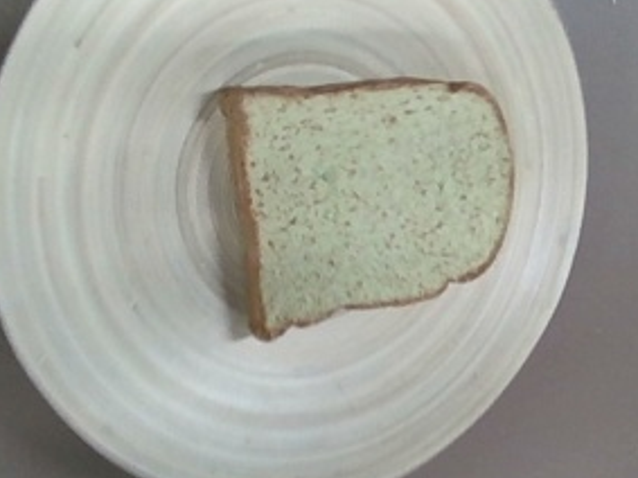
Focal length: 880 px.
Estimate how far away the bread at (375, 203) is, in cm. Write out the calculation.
Physical size: about 10.8 cm
Edges: (359, 84), (389, 305)
Apparent size = sqrt((389 - 359)^2 + (305 - 84)^2) = 223 px
Distance from the camera = focal length * physical size / apparent size = 880 * 10.8 / 223 = 42.6 cm
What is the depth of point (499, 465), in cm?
55.6
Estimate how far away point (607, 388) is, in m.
0.591
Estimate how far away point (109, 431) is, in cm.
37.6
